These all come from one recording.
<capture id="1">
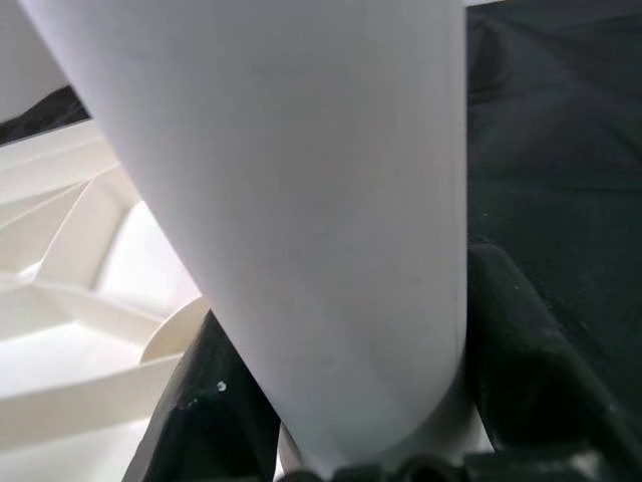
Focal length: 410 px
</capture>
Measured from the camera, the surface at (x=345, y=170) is 49mm away.
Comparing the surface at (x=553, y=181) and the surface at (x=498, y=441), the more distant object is the surface at (x=553, y=181).
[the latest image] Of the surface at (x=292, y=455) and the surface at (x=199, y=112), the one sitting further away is the surface at (x=292, y=455).
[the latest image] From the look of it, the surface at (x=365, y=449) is 63mm from the camera.
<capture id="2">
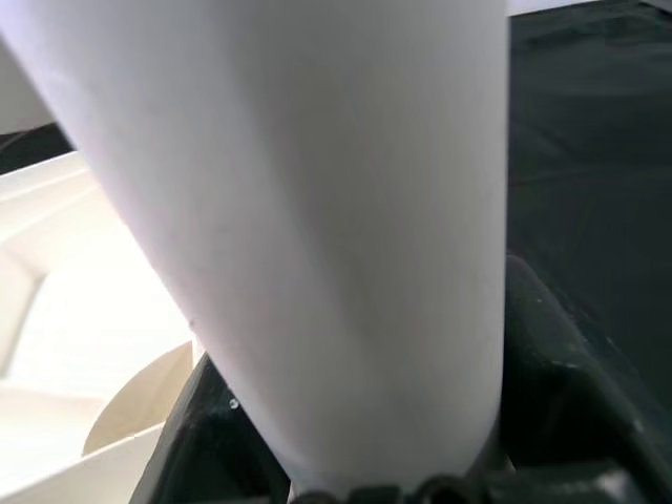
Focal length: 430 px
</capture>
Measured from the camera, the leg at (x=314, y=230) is 51mm away.
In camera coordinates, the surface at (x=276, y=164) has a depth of 48mm.
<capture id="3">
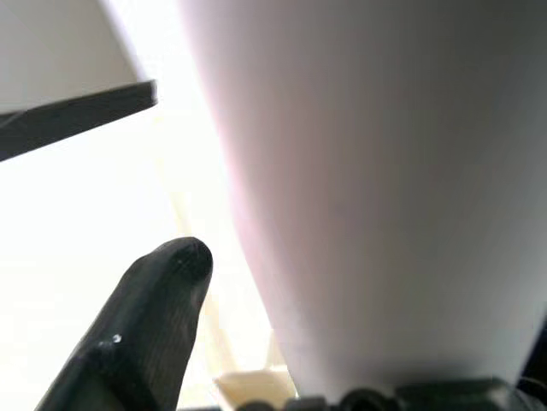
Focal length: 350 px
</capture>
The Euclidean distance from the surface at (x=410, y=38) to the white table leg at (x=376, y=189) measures 48mm.
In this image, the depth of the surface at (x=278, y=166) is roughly 79mm.
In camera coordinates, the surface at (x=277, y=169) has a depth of 80mm.
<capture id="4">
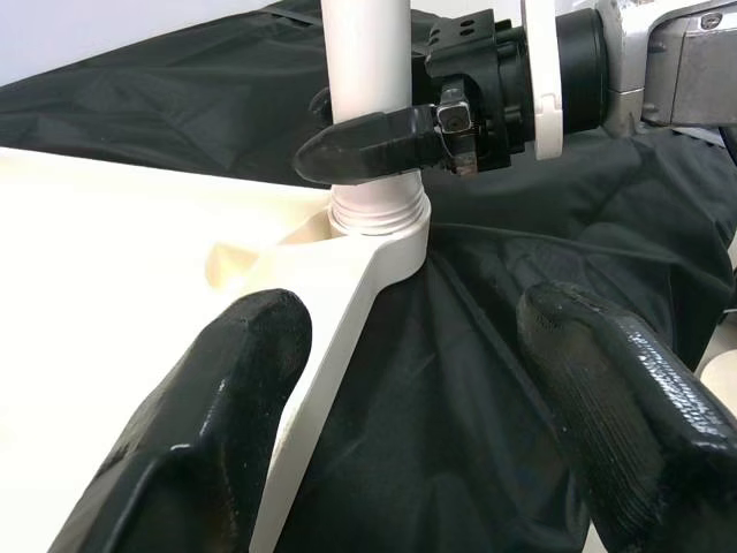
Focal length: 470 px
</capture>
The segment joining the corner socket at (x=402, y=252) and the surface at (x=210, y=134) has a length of 203mm.
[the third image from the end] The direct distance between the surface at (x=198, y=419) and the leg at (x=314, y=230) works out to 33mm.
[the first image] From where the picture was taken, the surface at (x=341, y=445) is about 63mm away.
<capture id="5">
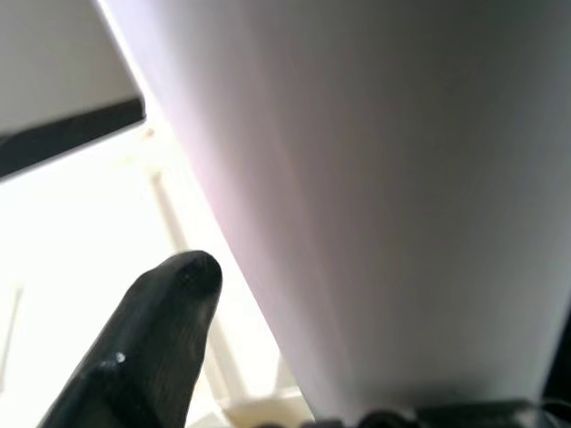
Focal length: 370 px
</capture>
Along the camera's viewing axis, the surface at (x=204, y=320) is 84mm out.
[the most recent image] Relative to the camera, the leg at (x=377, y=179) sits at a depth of 52mm.
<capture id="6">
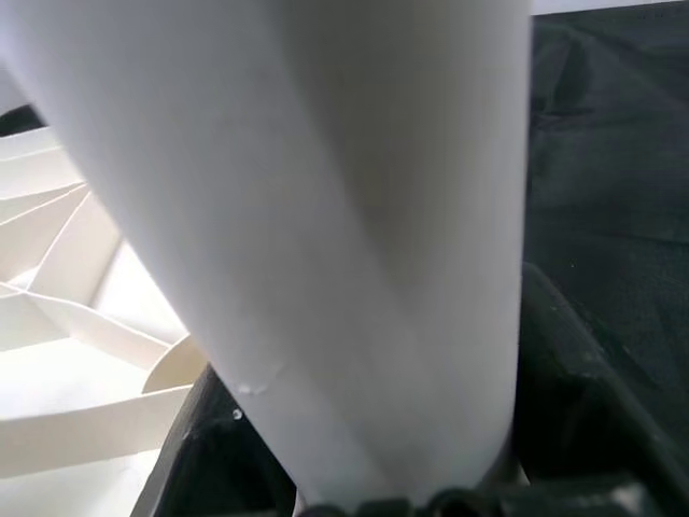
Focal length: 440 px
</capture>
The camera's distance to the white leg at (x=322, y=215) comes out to 48mm.
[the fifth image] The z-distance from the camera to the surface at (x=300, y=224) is 64mm.
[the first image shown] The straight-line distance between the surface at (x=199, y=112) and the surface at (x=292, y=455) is 59mm.
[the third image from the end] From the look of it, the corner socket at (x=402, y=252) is 249mm from the camera.
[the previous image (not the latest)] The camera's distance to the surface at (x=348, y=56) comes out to 43mm.
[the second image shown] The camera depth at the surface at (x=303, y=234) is 52mm.
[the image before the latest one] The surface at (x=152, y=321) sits 67mm from the camera.
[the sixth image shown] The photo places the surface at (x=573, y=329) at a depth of 61mm.
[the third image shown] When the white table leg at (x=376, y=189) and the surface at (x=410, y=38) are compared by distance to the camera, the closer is the surface at (x=410, y=38).
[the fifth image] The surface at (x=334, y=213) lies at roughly 59mm from the camera.
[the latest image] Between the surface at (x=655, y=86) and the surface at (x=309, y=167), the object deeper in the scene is the surface at (x=655, y=86).
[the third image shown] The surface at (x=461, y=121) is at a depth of 77mm.
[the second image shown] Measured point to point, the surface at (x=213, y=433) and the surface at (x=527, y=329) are 47mm apart.
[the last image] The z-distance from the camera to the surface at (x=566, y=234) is 213mm.
